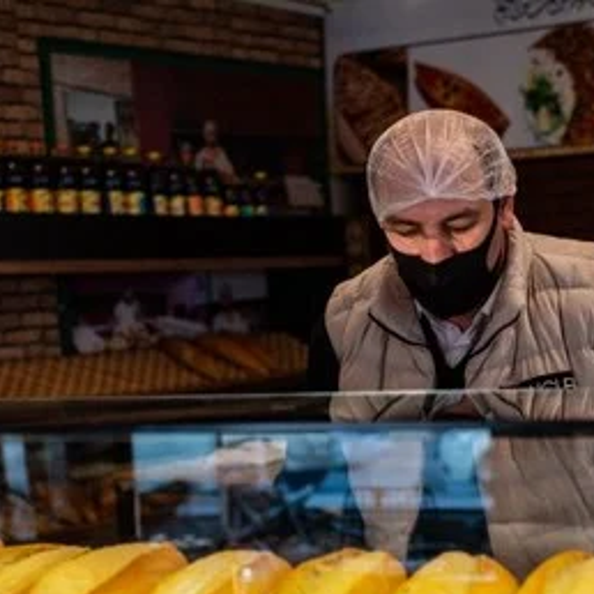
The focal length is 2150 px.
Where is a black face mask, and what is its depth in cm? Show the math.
Position in the image: (452, 277)
Endpoints: (408, 291), (503, 263)
Span in pixels = sqrt((503 - 408)^2 + (291 - 263)^2) = 99 px
True span: about 14.5 cm
Distance from the camera = focal length * true span / span in pixels = 2150 * 14.5 / 99 = 314.9 cm
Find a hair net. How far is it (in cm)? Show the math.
Position in the image: (436, 162)
Endpoints: (367, 171), (507, 153)
Span in pixels = sqrt((507 - 367)^2 + (171 - 153)^2) = 141 px
True span: about 21.2 cm
Distance from the camera = focal length * true span / span in pixels = 2150 * 21.2 / 141 = 323.3 cm
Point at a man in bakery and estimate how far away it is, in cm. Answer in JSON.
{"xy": [484, 286], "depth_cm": 320.9}
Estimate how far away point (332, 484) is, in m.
2.122
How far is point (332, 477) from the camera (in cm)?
211.5
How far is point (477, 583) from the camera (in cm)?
209.0
